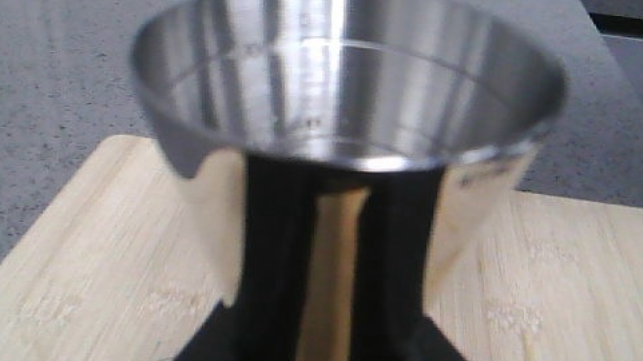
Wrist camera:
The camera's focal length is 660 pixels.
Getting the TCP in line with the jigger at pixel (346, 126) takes 0.00 m to the right and 0.04 m up.
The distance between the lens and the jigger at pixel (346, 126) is 0.10 m.
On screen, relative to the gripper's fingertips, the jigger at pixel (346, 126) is higher.
